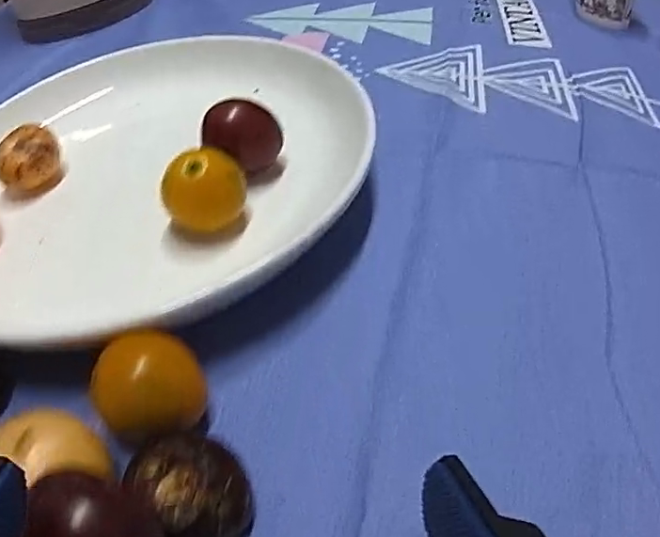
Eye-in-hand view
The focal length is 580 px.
(1) So is the spot at pixel (493, 7) further from the camera than 100 cm, would you say?
Options: No | Yes
Solution: No
(2) Checking: how far is the spot at pixel (318, 27) from the spot at pixel (578, 7)?
Options: 155.8 cm | 24.6 cm | 84.2 cm | 45.6 cm
Solution: 24.6 cm
(3) Which one's further back, the spot at pixel (394, 243) or the spot at pixel (578, 7)?
Options: the spot at pixel (394, 243) | the spot at pixel (578, 7)
Solution: the spot at pixel (578, 7)
(4) What's the distance to the spot at pixel (318, 27) from the camera position?
Options: 45.4 cm | 83.2 cm
Solution: 45.4 cm
